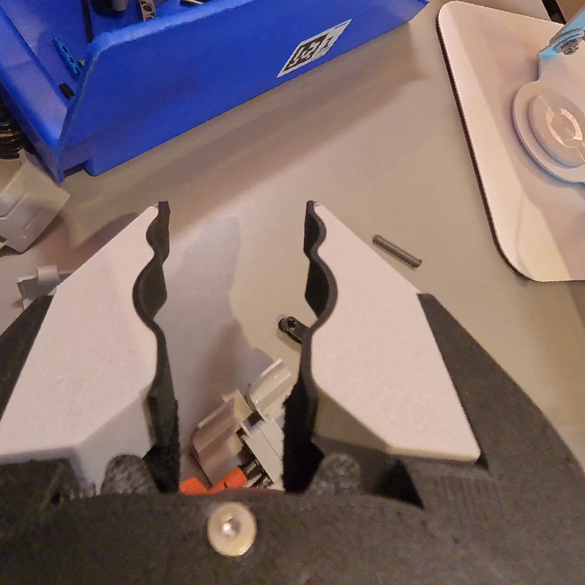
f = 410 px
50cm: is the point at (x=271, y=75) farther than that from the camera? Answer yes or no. no
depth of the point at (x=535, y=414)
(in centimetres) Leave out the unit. 7.7
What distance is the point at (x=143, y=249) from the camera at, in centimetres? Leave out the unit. 10.1
